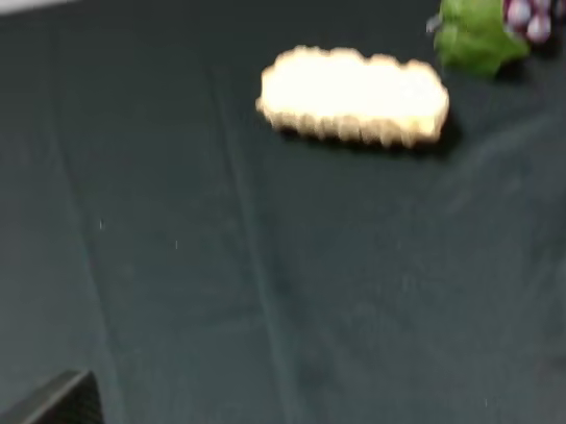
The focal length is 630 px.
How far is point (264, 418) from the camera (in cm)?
38.5
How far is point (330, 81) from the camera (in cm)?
47.8
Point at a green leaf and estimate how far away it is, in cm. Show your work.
Location: (473, 41)
Endpoints: (435, 37), (518, 37)
Size in the image = 518 - 435 = 83 px
Actual size ~ 6.8 cm
Depth = focal length * actual size / size in the image = 630 * 6.8 / 83 = 51.6 cm
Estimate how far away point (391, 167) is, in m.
0.480
